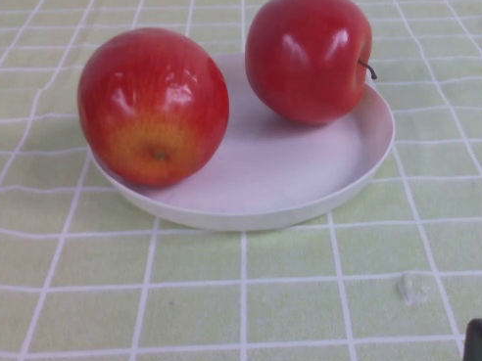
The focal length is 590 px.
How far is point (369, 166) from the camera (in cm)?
35.4
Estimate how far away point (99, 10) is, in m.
0.56
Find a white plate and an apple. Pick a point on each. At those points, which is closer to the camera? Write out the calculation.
White plate: pixel (277, 172), depth ≈ 36.2 cm
Apple: pixel (154, 94), depth ≈ 29.7 cm
Comparison: 29.7 < 36.2
Closer to the camera: apple
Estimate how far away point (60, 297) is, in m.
0.29
